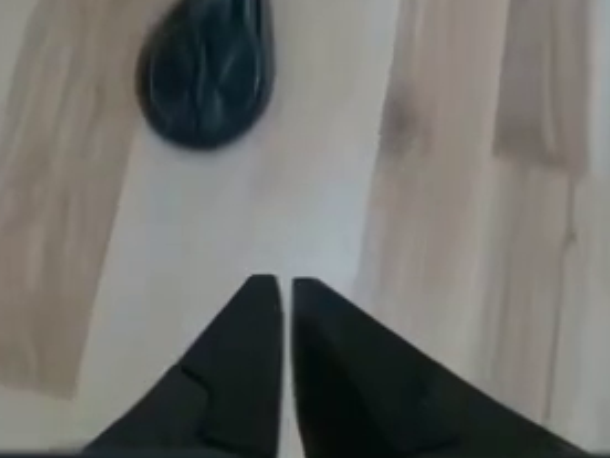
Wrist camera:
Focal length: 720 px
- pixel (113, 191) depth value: 24.6cm
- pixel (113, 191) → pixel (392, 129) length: 10.5cm
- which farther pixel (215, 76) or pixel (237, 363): pixel (215, 76)
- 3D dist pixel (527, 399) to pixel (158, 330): 13.2cm
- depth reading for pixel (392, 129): 27.1cm
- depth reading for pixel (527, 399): 26.7cm
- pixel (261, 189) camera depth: 25.7cm
